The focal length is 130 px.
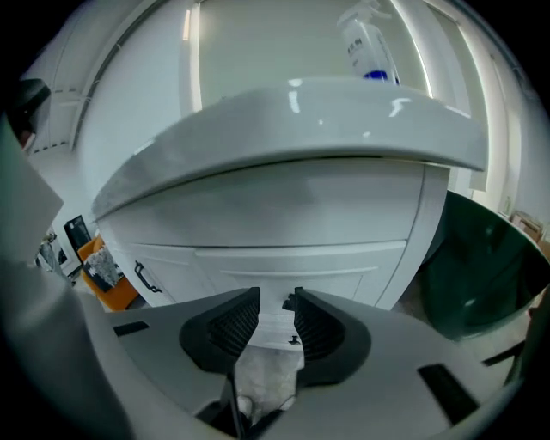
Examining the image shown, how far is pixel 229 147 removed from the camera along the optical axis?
0.080 m

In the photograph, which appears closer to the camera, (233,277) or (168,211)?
(168,211)

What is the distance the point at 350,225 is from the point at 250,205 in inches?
4.15

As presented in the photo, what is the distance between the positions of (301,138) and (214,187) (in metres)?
0.097

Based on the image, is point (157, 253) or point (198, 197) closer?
point (198, 197)

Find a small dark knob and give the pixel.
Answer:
(290, 303)

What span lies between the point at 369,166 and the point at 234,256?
0.182 m

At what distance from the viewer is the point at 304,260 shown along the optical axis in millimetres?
152

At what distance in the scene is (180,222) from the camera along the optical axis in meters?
0.158

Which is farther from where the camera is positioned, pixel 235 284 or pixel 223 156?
pixel 235 284

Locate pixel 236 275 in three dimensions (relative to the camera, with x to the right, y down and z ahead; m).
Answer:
(-0.060, 0.079, 0.187)

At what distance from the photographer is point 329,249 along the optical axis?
0.141 meters

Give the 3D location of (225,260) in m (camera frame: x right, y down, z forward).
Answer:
(-0.072, 0.052, 0.174)

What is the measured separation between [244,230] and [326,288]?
14.6cm

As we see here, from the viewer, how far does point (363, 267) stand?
14.6cm

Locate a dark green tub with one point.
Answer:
(481, 276)

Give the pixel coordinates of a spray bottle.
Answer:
(365,48)

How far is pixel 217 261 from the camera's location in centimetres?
17.9

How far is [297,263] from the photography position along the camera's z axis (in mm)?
156

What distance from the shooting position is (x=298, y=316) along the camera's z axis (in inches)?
3.70
